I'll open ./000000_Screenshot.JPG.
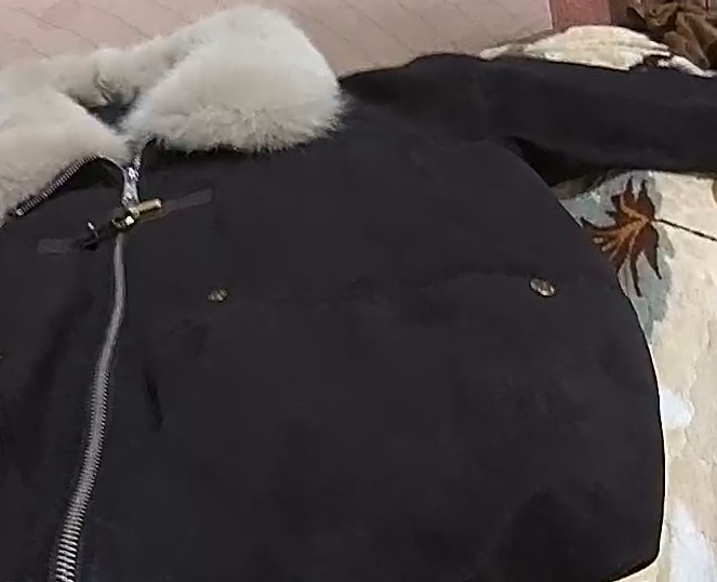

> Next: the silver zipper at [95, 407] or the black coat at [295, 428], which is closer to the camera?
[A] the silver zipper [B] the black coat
[B] the black coat
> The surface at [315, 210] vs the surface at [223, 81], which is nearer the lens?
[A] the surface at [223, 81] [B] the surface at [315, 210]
[B] the surface at [315, 210]
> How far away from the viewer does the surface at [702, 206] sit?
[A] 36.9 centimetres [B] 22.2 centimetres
[A] 36.9 centimetres
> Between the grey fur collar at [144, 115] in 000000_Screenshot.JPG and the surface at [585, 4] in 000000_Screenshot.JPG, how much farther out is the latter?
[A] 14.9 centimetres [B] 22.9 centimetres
[B] 22.9 centimetres
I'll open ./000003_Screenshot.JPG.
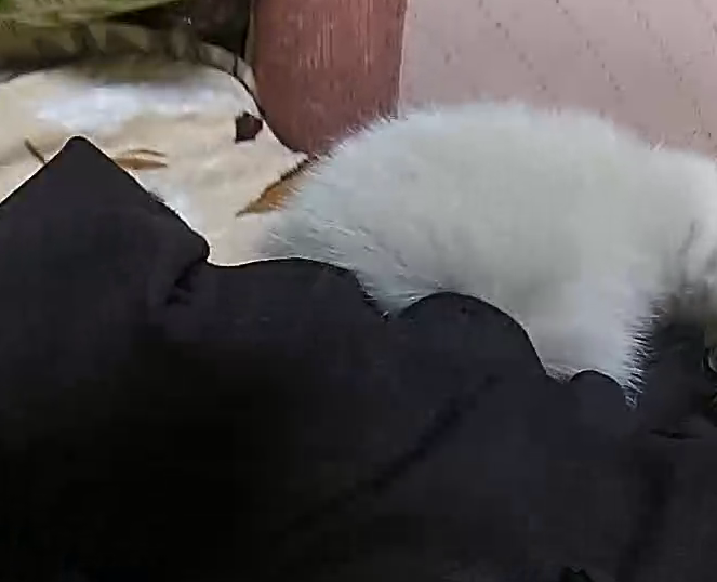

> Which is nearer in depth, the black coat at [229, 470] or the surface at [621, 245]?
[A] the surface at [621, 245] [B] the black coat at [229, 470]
[B] the black coat at [229, 470]
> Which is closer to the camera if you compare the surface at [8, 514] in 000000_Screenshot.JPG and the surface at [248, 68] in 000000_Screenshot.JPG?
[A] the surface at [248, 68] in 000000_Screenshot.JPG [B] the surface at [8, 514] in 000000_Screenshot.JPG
[B] the surface at [8, 514] in 000000_Screenshot.JPG
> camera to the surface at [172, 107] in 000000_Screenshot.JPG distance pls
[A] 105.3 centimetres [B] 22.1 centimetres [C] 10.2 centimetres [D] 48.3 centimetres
[D] 48.3 centimetres
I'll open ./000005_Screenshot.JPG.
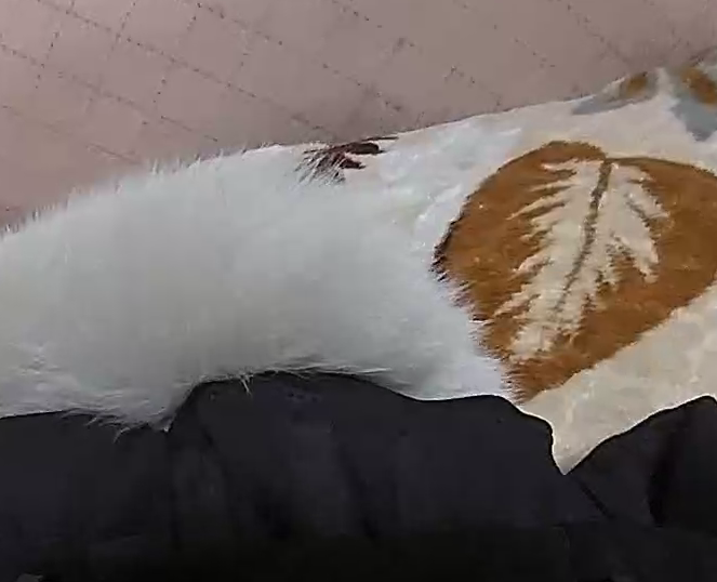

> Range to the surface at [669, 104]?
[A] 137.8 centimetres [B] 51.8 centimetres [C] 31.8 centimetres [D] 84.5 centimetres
[C] 31.8 centimetres
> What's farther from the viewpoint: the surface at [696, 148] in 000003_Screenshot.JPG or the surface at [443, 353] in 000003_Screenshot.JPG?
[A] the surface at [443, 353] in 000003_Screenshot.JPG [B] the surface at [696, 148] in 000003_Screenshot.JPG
[B] the surface at [696, 148] in 000003_Screenshot.JPG
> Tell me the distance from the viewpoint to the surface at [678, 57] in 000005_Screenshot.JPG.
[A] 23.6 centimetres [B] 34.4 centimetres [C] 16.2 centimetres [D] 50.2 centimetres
[B] 34.4 centimetres
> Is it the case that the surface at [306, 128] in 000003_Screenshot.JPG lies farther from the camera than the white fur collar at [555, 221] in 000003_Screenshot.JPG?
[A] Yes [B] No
[A] Yes
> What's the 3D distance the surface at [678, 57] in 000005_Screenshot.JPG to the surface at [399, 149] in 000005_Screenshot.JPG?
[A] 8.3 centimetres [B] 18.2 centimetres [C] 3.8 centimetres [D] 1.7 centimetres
[B] 18.2 centimetres
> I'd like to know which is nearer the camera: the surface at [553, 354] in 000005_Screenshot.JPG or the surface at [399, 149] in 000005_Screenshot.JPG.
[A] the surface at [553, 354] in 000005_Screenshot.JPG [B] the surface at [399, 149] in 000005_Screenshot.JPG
[A] the surface at [553, 354] in 000005_Screenshot.JPG
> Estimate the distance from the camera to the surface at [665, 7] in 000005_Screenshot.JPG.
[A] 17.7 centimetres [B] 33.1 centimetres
[B] 33.1 centimetres
